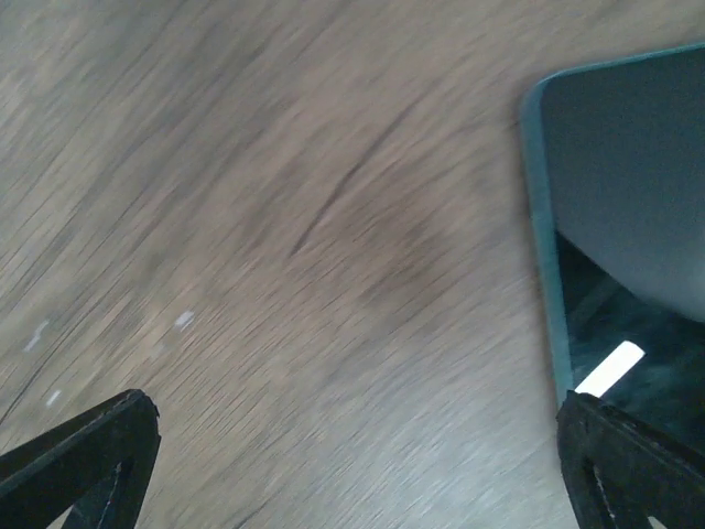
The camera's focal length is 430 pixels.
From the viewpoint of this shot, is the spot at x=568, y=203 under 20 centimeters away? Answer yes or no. Yes
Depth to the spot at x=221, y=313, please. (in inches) 6.5 inches
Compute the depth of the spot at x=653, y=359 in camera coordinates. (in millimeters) 138 millimeters
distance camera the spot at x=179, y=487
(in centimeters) 17.6 centimeters
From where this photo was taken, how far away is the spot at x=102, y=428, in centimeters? 7.6 centimeters
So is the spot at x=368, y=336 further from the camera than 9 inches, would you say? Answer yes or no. No
